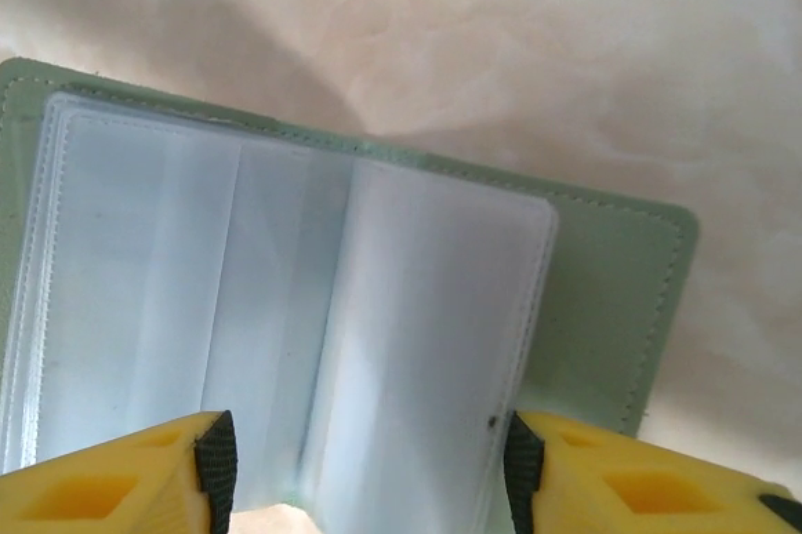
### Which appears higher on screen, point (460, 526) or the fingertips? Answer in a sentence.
In the picture, the fingertips appear higher than point (460, 526).

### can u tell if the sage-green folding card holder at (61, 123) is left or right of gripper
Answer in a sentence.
Relative to my fingers, the sage-green folding card holder is on my left.

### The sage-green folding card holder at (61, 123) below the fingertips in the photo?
No.

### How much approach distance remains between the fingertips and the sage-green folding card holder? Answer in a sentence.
Along the tool axis, the sage-green folding card holder sits beyond the tool tip by 3.8 cm.

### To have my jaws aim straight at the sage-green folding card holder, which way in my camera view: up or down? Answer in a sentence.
For the fingers to point right at the sage-green folding card holder, the wrist-cam view says move up.

